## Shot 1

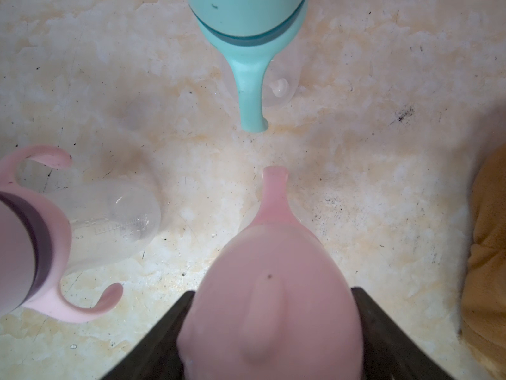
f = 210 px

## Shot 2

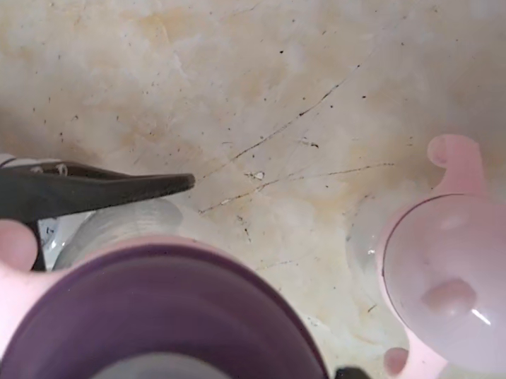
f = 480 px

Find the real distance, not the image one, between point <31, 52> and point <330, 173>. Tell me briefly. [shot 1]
~38.0 cm

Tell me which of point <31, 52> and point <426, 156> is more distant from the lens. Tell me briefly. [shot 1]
Point <31, 52> is the farther one.

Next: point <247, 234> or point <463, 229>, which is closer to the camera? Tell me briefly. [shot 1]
Point <247, 234> is closer to the camera.

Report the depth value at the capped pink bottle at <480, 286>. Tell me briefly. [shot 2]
I'd say 20.0 cm.

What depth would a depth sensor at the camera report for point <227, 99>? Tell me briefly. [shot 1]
Close to 24.9 cm.

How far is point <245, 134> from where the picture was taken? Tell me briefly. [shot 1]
Somewhere near 24.9 cm.

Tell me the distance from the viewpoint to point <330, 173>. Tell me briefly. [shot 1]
Somewhere near 23.9 cm.

